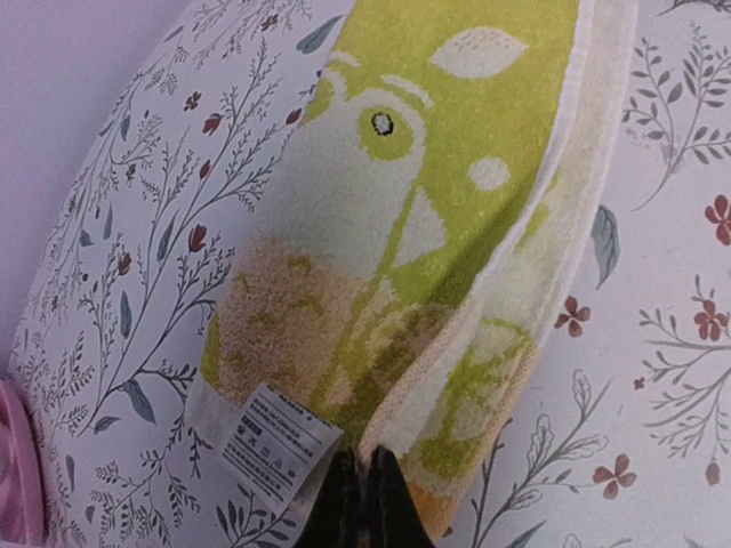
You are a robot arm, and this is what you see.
Depth-wise, which is further back, the spot at pixel (651, 441) or the spot at pixel (455, 47)?
Answer: spot at pixel (455, 47)
Does the spot at pixel (514, 380) lie farther from the camera than the spot at pixel (138, 57)? (yes/no)
Answer: no
Tell me the distance between the camera and the spot at pixel (475, 125). In inches, please. Just the number.
Answer: 5.4
Would the spot at pixel (144, 94) be farther from the viewpoint than the spot at pixel (324, 393)? (yes/no)
Answer: yes
How far is the spot at pixel (324, 393) located from the spot at pixel (514, 380) (inches)? Just the number.
Answer: 2.7
